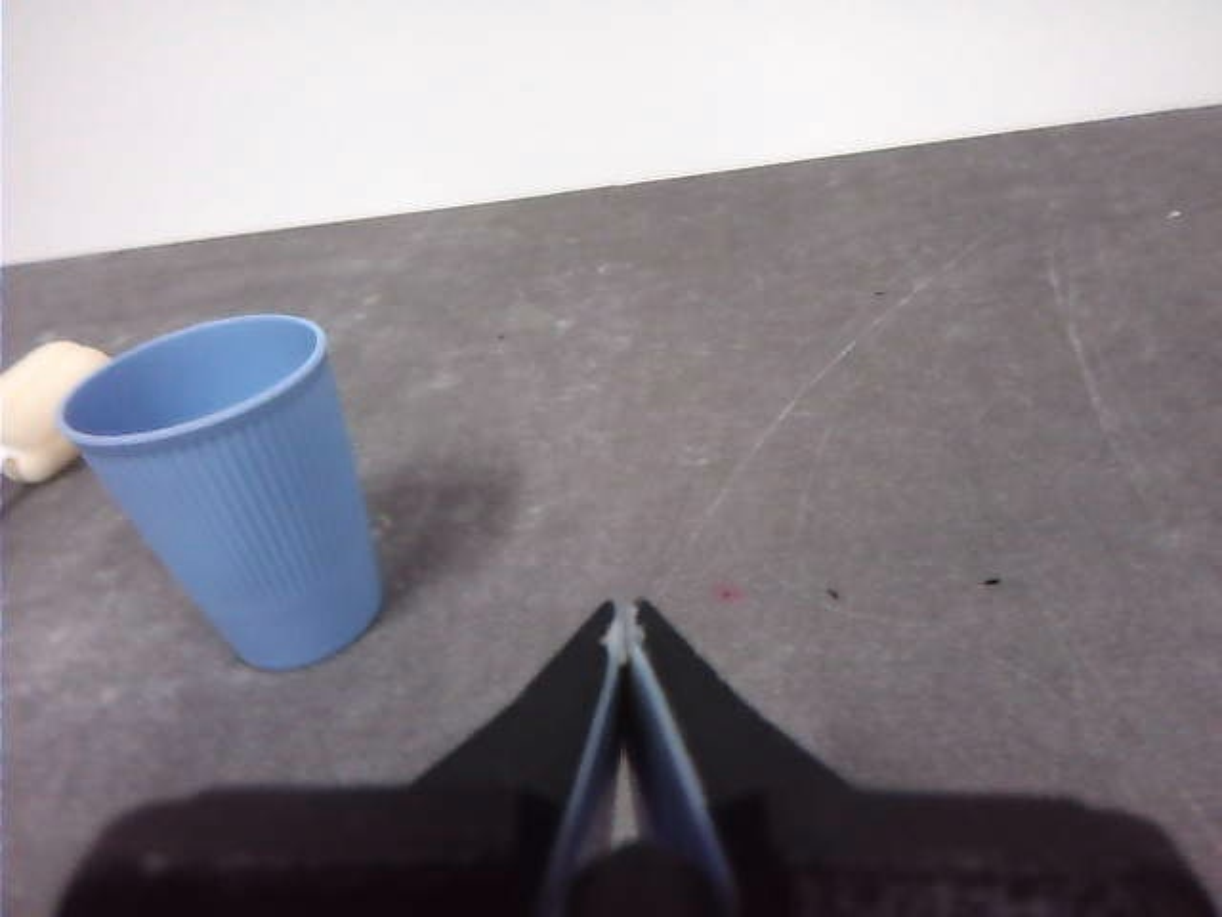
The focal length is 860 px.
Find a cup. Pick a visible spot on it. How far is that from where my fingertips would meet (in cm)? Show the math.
Where the fingertips would meet: pixel (625, 622), depth ≈ 13.4 cm
Cup: pixel (210, 430), depth ≈ 24.6 cm
Forward = object depth - fingertip depth = 24.6 - 13.4 = 11.2 cm
Right of the fingertips ≈ -11.8 cm
Down from the fingertips ≈ -3.3 cm
Straight-line distance = √(forward² + right² + down²) = √(11.2² + (-11.8)² + (-3.3)²) = 16.6 cm
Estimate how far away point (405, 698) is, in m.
0.287
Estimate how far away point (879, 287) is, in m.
0.486
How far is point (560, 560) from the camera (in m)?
0.333
